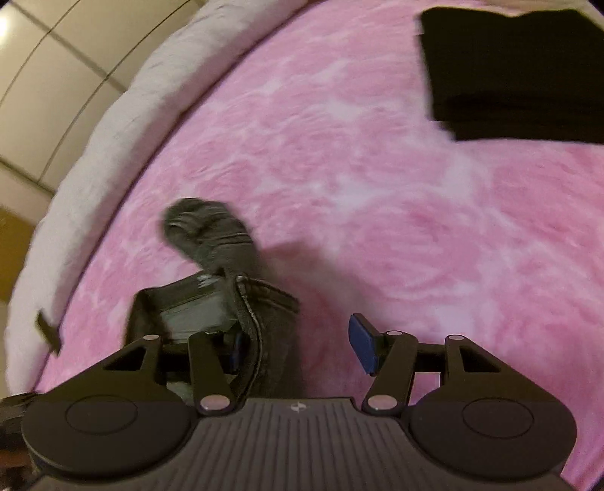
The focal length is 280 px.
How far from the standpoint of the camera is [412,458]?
41 millimetres

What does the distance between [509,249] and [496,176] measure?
0.061 m

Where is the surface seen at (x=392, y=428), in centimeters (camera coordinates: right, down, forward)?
(2.0, 3.6, 4.9)

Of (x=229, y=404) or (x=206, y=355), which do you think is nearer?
(x=229, y=404)

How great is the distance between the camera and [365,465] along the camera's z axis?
4.1 cm

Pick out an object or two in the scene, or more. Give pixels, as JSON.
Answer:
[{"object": "folded black garment", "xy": [517, 72]}]

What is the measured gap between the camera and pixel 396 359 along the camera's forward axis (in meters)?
0.077

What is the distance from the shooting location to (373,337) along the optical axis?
98 millimetres

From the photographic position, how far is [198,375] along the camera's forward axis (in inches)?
2.68

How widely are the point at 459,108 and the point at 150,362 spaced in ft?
0.929

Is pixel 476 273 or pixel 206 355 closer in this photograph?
pixel 206 355

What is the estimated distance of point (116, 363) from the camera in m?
0.068

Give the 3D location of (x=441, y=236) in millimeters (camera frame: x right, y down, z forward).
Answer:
(100, -17, 176)

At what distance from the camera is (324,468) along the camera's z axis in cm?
4.0

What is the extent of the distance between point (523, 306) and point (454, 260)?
0.058 m

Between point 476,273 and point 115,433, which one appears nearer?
point 115,433

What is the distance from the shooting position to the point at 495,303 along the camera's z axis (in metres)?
0.144

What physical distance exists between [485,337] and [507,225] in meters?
0.078
